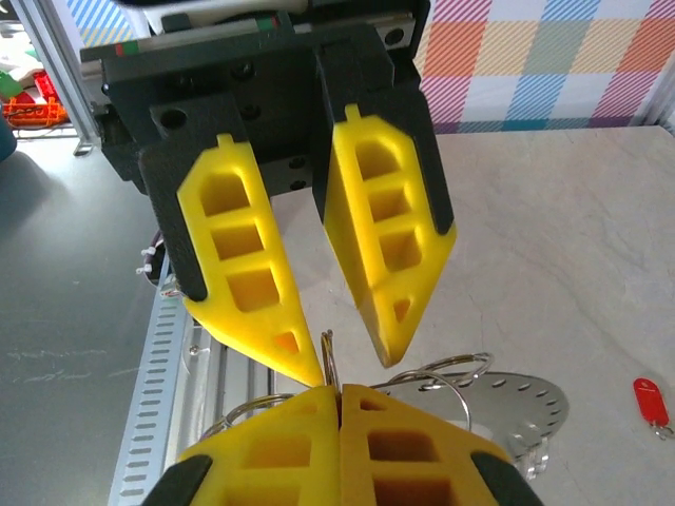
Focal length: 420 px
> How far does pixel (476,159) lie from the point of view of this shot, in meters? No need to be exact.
0.67 meters
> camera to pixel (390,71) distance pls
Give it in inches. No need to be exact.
4 inches
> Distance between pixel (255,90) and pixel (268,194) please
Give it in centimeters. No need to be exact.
5 centimeters
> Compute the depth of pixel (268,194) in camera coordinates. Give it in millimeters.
158 millimeters
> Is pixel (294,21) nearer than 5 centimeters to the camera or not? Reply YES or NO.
NO
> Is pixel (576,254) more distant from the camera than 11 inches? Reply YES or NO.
YES
